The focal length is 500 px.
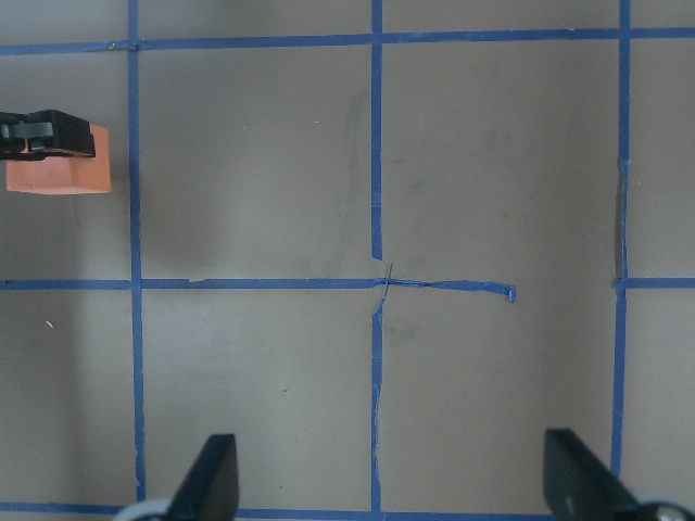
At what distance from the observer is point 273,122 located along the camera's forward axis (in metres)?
0.498

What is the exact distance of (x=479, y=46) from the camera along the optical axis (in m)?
0.484

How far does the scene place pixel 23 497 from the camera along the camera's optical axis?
1.744 feet

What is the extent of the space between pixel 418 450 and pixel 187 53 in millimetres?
459

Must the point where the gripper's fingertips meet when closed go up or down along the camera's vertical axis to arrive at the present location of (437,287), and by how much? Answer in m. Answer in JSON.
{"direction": "up", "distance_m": 0.033}

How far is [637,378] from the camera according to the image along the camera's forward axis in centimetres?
49.4

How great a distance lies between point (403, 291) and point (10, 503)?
475mm

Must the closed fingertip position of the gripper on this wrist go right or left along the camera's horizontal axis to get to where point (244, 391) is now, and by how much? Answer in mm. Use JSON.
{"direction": "left", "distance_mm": 118}

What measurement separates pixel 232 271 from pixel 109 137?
0.184m

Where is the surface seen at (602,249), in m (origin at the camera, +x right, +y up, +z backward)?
(0.246, 0.013, -0.489)

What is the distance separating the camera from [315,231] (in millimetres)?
502

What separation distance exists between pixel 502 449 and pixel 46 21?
2.062ft

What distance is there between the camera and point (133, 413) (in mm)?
521

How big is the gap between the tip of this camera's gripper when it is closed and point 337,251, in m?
0.349

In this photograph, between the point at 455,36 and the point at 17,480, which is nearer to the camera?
the point at 455,36

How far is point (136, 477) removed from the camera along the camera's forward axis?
0.524 metres

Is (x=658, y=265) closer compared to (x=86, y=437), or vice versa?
(x=658, y=265)

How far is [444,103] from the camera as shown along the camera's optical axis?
48.9 centimetres

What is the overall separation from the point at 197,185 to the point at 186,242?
5.9 centimetres

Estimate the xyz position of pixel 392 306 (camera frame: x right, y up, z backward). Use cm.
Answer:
(4.3, -4.4, -50.2)

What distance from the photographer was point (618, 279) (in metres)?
0.490

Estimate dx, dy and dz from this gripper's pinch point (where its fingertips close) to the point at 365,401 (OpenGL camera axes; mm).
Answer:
(4, -82, -348)

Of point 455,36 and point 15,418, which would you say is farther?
point 15,418

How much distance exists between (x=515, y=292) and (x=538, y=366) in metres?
0.077

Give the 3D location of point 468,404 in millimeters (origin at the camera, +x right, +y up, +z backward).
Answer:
(119, -142, -503)
